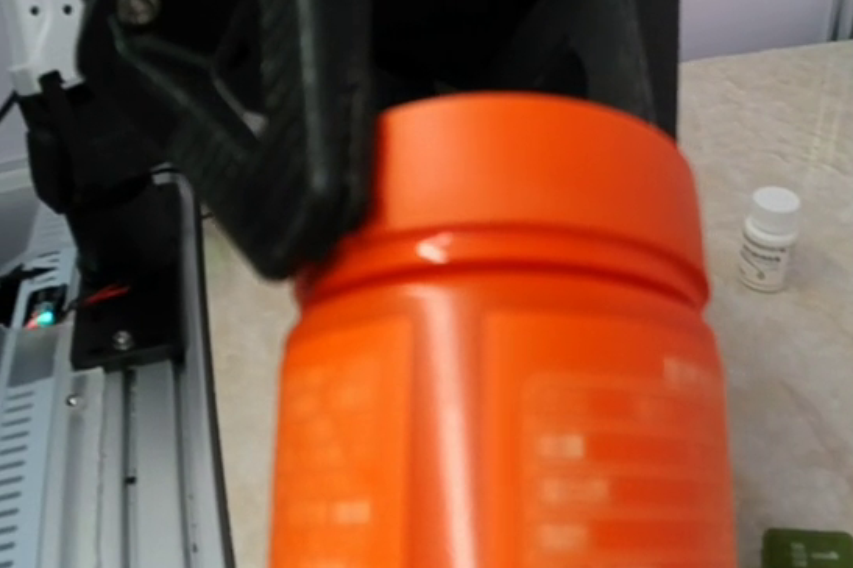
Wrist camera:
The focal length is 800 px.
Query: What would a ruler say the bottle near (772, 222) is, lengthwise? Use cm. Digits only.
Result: 6.5
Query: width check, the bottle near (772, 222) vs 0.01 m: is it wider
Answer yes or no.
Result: Yes
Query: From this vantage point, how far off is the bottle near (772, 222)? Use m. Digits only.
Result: 0.453
